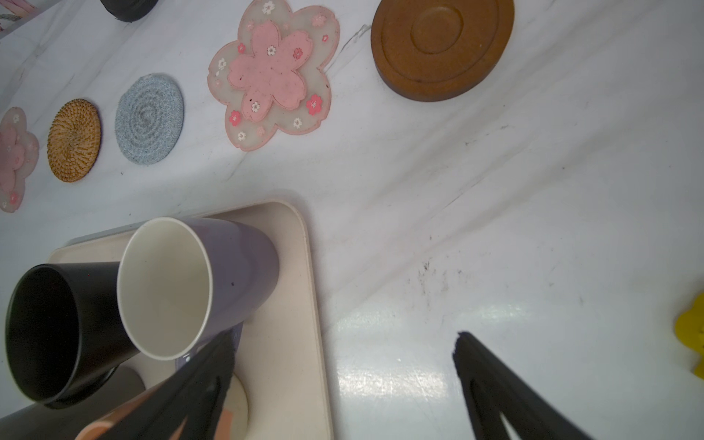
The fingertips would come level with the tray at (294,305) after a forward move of 10.5 centimeters.
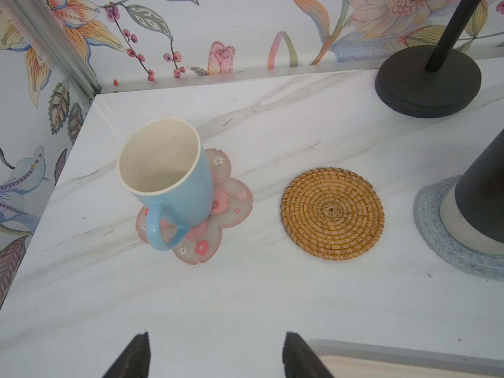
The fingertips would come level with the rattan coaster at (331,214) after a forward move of 17.9 centimeters.
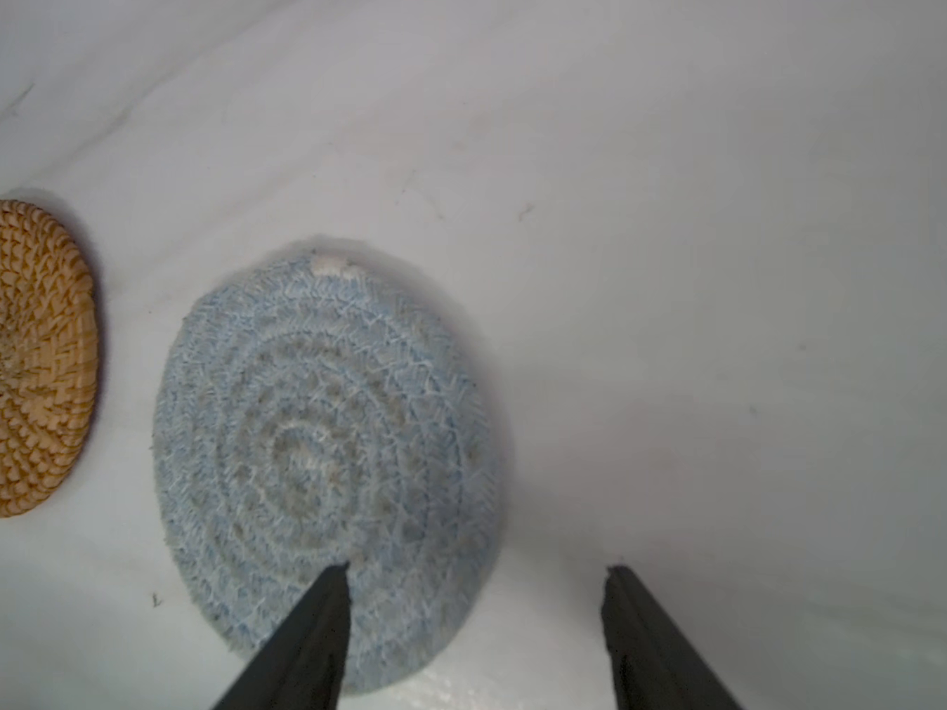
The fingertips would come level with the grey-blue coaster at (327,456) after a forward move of 3.2 centimeters.
